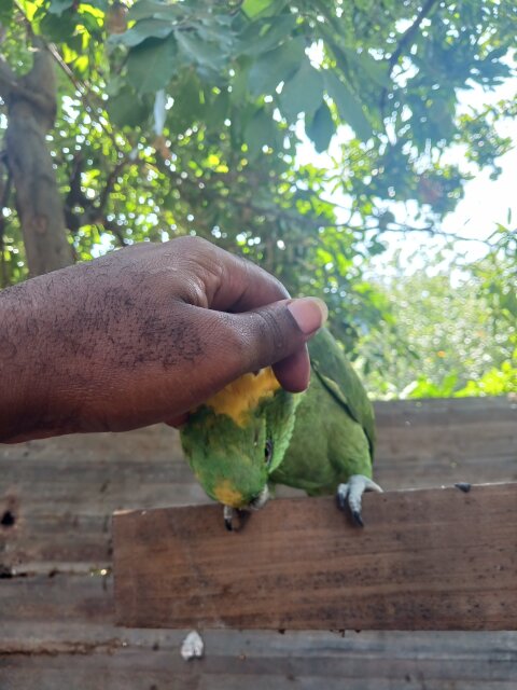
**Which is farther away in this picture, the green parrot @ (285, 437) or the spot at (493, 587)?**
I think the green parrot @ (285, 437).

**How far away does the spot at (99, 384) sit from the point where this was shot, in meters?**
Somewhere near 0.404m.

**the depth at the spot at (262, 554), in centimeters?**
Depth: 49.0cm.

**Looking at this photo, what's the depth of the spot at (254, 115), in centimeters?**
Depth: 66.5cm.

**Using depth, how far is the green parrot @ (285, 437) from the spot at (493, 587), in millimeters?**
Looks like 174mm.

